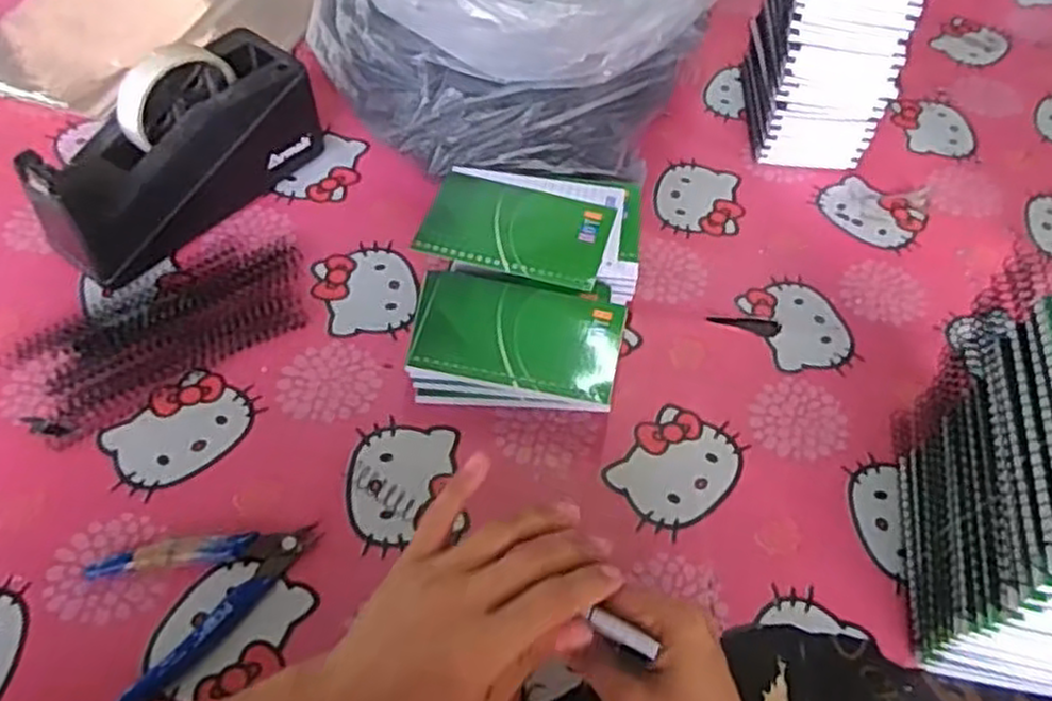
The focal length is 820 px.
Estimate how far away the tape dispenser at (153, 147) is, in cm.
59.4
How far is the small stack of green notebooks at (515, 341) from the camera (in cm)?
54.7
